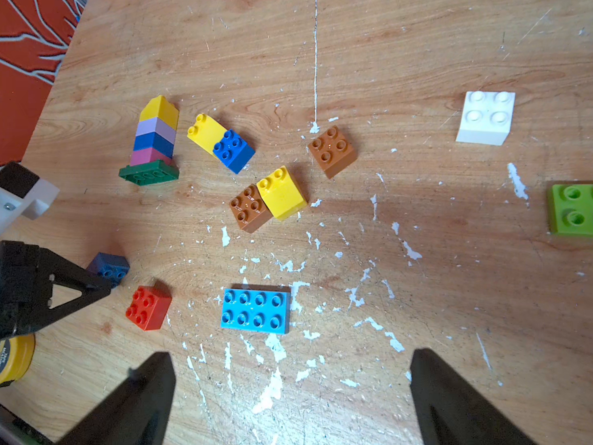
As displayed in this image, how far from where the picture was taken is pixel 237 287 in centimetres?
26.7

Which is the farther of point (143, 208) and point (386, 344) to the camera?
point (143, 208)

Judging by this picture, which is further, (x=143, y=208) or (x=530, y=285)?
(x=143, y=208)

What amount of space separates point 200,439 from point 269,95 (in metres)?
0.326

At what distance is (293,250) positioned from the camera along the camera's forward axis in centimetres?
25.5

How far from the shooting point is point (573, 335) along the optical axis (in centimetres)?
17.6

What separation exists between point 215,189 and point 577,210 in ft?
1.003

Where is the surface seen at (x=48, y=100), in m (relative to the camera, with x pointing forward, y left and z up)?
(0.511, 0.486, 0.223)

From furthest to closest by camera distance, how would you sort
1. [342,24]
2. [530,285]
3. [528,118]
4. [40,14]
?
[40,14] → [342,24] → [528,118] → [530,285]

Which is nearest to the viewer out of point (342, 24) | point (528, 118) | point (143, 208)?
point (528, 118)

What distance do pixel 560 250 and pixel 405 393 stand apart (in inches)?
5.46

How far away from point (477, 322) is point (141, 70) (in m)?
0.530

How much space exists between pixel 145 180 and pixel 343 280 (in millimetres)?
274

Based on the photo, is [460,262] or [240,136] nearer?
[460,262]

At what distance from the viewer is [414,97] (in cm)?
25.0

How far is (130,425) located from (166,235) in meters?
0.266

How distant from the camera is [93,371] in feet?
0.994

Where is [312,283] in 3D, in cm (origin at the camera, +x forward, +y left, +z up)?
(24.2, -1.3, -4.9)

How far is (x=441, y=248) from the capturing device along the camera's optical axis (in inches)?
8.38

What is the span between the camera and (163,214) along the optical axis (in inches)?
12.83

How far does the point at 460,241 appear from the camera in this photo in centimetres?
20.9

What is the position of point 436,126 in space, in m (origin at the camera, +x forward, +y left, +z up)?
(0.237, -0.122, 0.079)

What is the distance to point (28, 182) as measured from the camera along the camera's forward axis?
250mm
